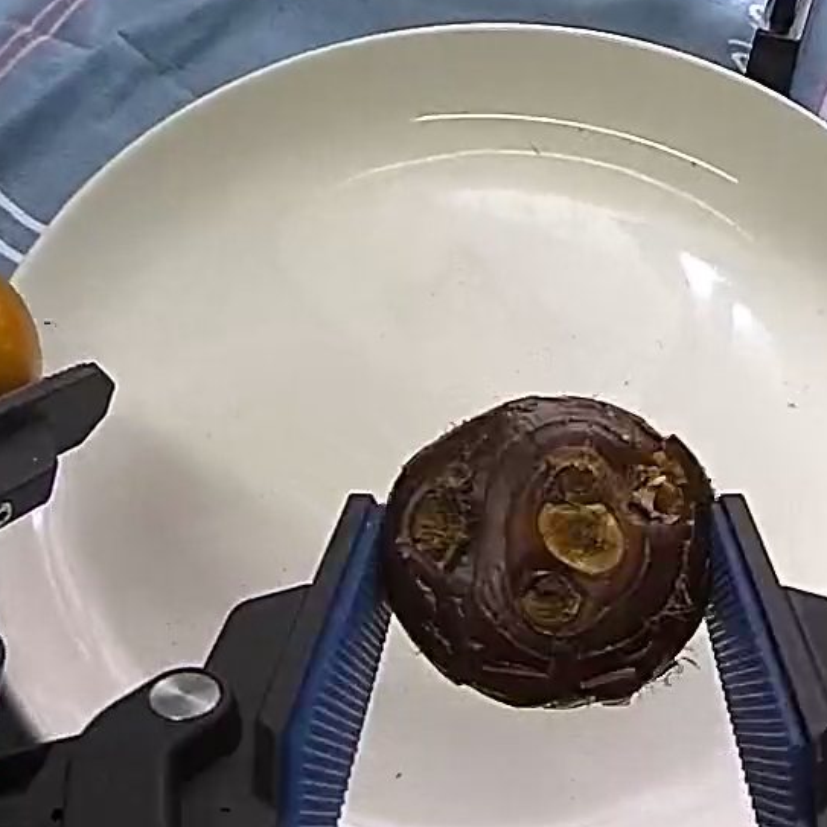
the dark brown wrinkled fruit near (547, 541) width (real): 39 millimeters
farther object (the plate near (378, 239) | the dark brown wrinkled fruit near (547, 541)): the plate
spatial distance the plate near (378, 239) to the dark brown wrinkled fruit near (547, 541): 177 millimeters
